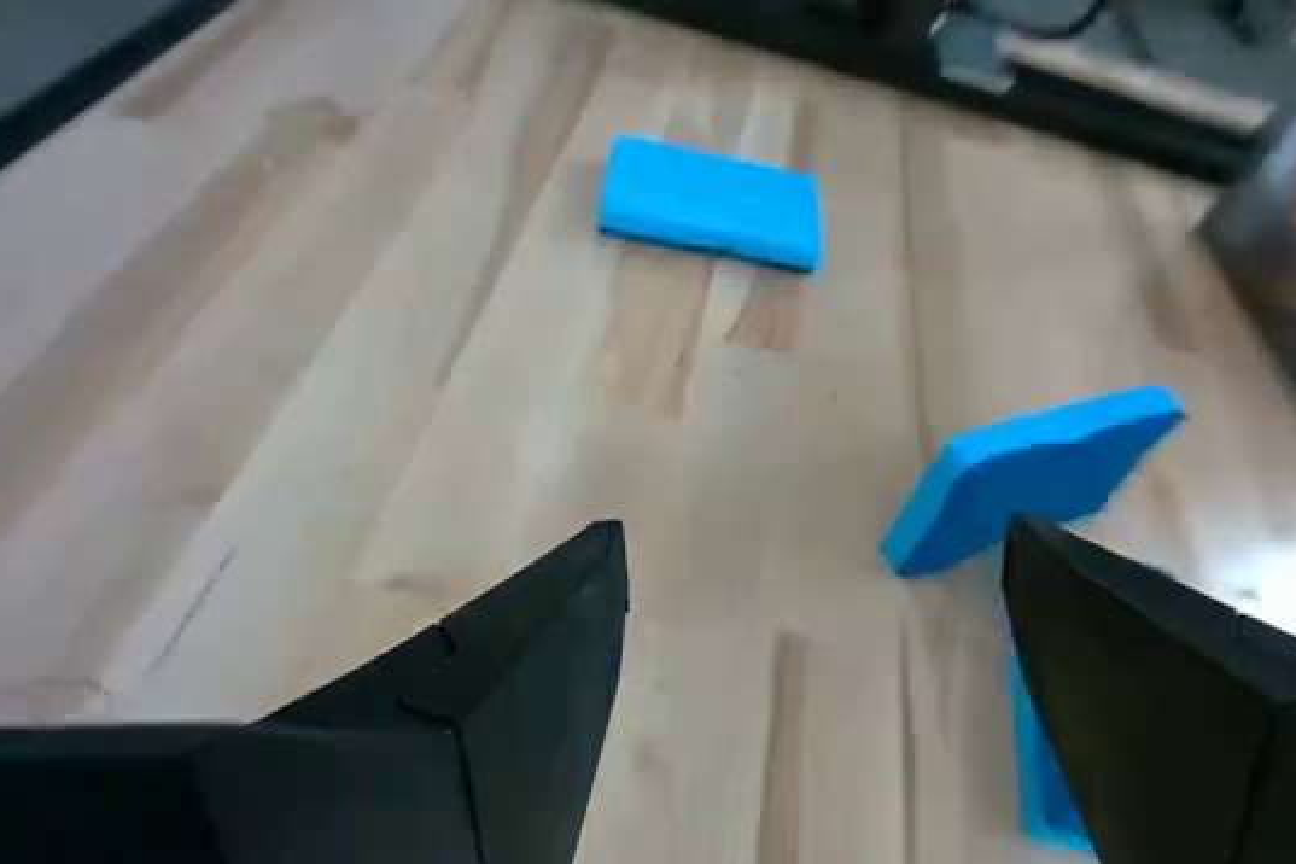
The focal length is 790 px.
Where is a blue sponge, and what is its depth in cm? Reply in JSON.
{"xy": [698, 201], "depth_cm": 36.8}
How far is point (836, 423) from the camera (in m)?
0.322
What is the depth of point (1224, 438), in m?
0.381
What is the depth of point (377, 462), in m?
0.259
